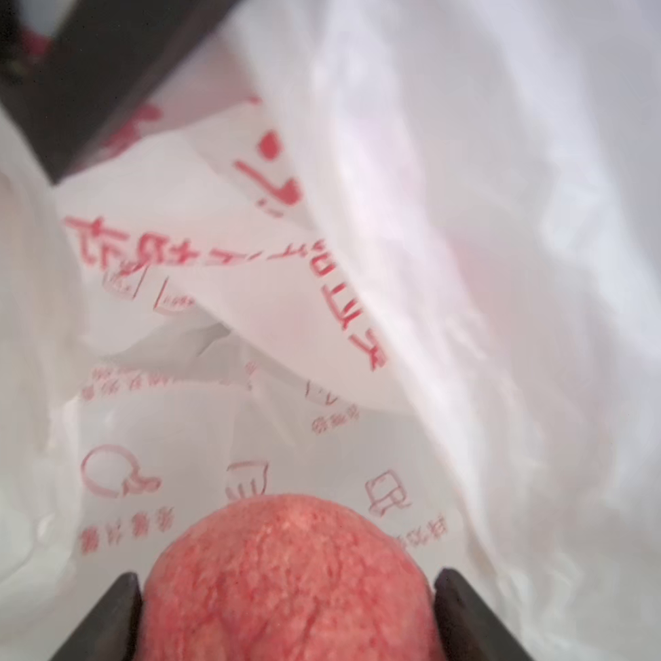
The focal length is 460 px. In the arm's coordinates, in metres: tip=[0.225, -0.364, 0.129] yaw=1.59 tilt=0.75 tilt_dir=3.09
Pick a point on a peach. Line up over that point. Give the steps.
Peach: at (286, 627)
Where the gripper would land: (273, 590)
Error right in the picture: about 0.000 m
Error up in the picture: about 0.001 m
Picture right, in the arm's axes = (cos(yaw), sin(yaw)) = (cos(1.59), sin(1.59)) = (-0.019, 1.000)
Picture up, in the arm's axes = (-sin(yaw), cos(yaw)) = (-1.000, -0.019)
Move = error right * picture right + error up * picture up = 0.000 * (-0.019, 1.000) + 0.001 * (-1.000, -0.019) = (-0.001, 0.000) m
Target = tip + move = (0.225, -0.364) + (-0.001, 0.000) = (0.224, -0.364) m
Distance to move = sqrt((-0.001)^2 + 0.000^2) = 0.001 m
Lined up before the move (within 0.02 m)? 0.001 < 0.02, so yes
